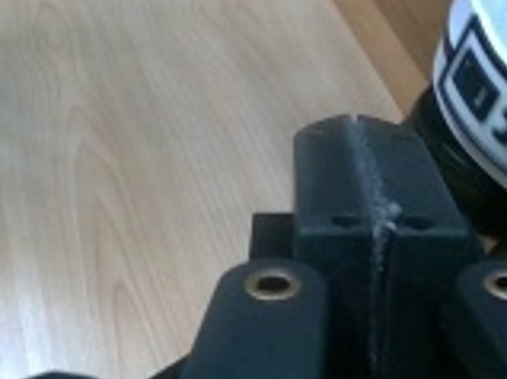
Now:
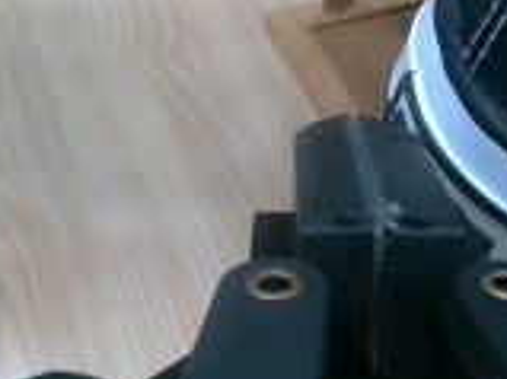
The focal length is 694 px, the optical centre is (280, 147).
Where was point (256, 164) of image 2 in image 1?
[318, 100]
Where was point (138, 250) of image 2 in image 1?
[217, 172]
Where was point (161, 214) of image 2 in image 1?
[235, 143]
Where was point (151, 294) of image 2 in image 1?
[230, 209]
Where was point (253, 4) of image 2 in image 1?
out of view
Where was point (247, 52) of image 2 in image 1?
[305, 3]
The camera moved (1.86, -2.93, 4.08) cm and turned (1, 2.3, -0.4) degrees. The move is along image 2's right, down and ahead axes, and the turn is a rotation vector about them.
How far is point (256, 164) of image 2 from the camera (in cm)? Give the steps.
Same point in image 1: (318, 100)
Lens distortion: small
With the camera's turn undone = (318, 100) rotated by (-1, -2.3, 0.4) degrees = (290, 112)
Disparity in y = 112 - 164 = -52 px
Pixels from centre = 112 - 147 = -35 px
Depth = (focal length * move down - pixels from centre * move ahead) / disparity = (694 * (-2.93) - (-35) * 4.08) / (-52) = (-2033.42 - (-142.8)) / (-52) = -1890.62 / (-52) = 36.4 cm
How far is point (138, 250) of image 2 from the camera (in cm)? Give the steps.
Same point in image 1: (217, 172)
Lens distortion: small
With the camera's turn undone = (217, 172) rotated by (-1, -2.3, 0.4) degrees = (189, 184)
Disparity in y = 184 - 250 = -66 px
Pixels from centre = 184 - 147 = 37 px
Depth = (focal length * move down - pixels from centre * move ahead) / disparity = (694 * (-2.93) - 37 * 4.08) / (-66) = (-2033.42 - 150.96) / (-66) = -2184.38 / (-66) = 33.1 cm
